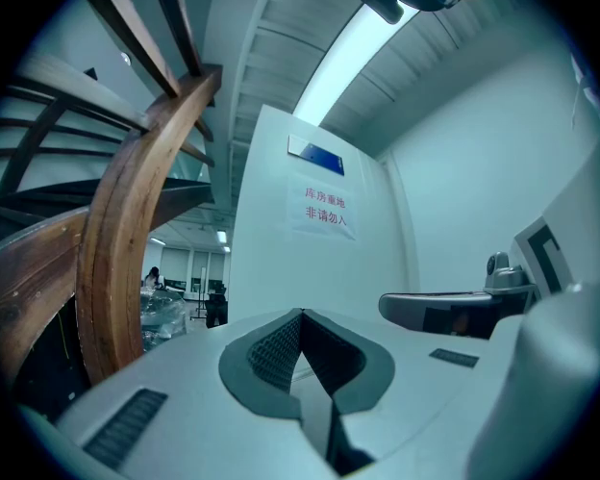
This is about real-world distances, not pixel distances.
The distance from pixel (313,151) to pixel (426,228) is 689 mm.
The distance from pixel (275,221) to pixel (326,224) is 183 mm.
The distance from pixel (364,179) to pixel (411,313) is 743 mm.
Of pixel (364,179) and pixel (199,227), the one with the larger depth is pixel (199,227).
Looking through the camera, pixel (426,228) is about 627 mm away.
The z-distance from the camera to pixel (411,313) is 85 mm.
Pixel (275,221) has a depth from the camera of 414 mm.
